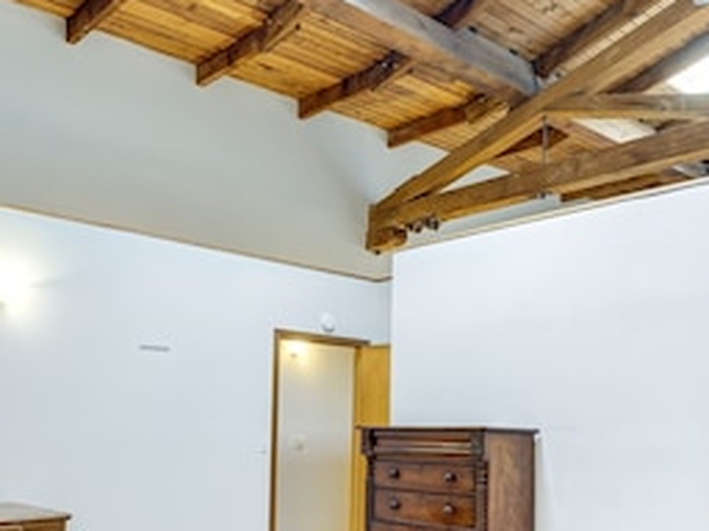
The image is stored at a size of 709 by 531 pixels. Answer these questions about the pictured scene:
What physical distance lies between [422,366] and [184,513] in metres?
2.05

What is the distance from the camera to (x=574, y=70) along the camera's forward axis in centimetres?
580

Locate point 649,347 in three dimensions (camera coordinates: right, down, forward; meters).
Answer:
(1.67, 0.47, 4.31)

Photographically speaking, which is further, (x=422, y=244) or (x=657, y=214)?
(x=422, y=244)

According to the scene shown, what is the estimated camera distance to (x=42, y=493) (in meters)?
5.00

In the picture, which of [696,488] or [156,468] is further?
[156,468]

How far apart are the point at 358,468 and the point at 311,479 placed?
1.25 m

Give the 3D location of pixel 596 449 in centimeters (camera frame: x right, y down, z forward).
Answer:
(142, 109, 440)

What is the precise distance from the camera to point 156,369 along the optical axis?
18.6 ft

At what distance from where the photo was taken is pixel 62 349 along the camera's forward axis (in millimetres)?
5254

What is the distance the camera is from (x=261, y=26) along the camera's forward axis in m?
5.97

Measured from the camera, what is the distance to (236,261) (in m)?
6.22

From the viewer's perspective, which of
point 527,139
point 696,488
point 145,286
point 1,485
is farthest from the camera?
point 527,139

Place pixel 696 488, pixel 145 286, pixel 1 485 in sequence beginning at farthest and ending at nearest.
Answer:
pixel 145 286 → pixel 1 485 → pixel 696 488

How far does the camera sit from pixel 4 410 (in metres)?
4.95

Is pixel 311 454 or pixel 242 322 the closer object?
pixel 242 322

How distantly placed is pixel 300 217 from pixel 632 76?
2.98 metres

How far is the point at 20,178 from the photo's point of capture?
569 cm

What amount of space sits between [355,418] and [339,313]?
1120 millimetres

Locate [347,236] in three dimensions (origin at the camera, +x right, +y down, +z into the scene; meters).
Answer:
(-0.05, -0.22, 7.51)

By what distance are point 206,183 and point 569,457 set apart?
3718 millimetres

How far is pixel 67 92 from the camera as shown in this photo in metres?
6.00

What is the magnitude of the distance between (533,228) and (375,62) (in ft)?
7.31
